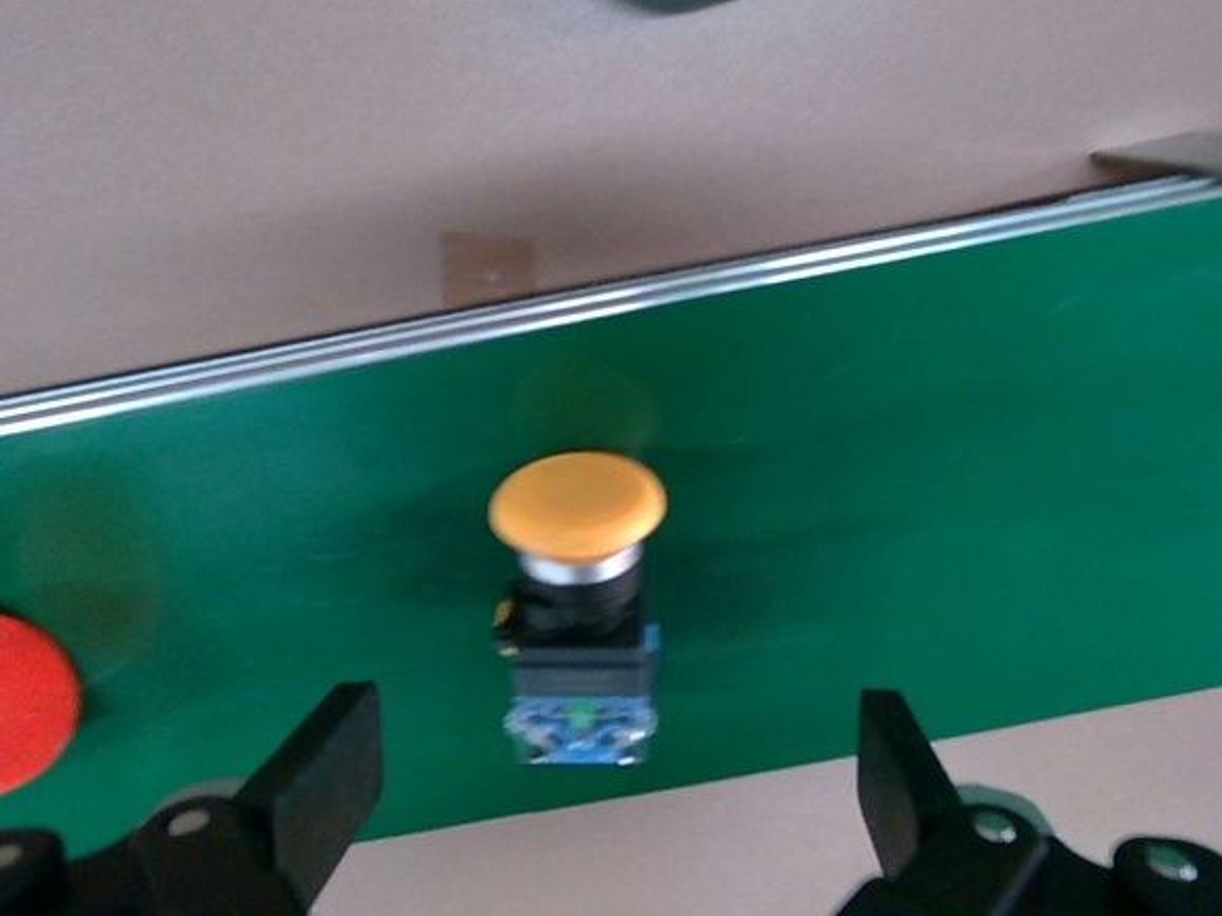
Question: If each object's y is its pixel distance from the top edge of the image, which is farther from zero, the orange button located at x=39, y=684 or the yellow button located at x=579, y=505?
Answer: The orange button

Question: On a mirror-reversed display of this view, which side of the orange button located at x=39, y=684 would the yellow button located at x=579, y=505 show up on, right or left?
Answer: Left

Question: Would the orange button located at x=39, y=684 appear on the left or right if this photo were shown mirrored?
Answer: Right

